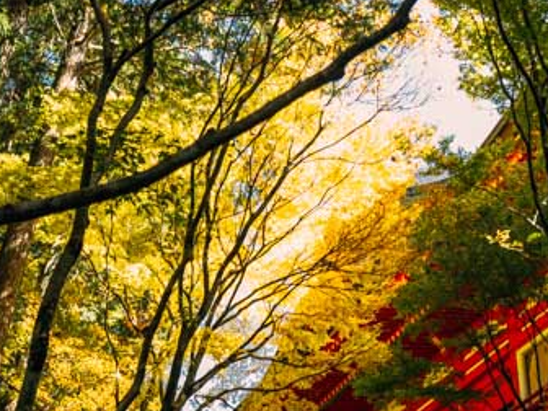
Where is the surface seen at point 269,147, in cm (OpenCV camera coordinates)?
(-4, -64, 873)

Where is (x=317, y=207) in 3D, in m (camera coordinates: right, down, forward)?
(0.55, 0.04, 9.61)

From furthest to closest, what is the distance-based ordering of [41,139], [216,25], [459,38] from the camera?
[41,139] > [216,25] > [459,38]

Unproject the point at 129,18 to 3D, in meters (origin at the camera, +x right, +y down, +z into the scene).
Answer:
(-1.66, -2.14, 9.11)

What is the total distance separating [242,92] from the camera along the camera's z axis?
8078mm

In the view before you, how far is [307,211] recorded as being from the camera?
9.65 m

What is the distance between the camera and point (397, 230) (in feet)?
34.0

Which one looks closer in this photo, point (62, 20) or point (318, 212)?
point (318, 212)

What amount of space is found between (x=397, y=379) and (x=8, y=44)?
7.15m

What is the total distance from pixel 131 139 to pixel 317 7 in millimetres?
2754

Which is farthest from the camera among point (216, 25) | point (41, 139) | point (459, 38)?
point (41, 139)

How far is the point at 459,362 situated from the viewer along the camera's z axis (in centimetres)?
1396

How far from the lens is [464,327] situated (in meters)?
11.6

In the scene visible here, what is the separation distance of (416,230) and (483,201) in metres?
0.95

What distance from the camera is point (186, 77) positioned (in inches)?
418

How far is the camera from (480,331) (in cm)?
1275

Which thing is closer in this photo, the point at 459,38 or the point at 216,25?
the point at 459,38

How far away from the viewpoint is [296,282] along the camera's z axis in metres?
8.93

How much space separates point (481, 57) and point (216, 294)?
3690mm

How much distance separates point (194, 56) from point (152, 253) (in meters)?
2.89

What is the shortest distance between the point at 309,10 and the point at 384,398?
493cm

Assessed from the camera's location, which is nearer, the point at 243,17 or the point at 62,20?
the point at 243,17

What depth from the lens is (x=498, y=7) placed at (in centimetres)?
590
